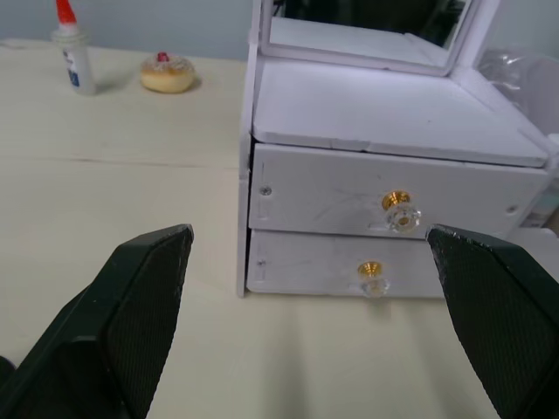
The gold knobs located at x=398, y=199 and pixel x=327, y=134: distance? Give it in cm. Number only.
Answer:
5.2
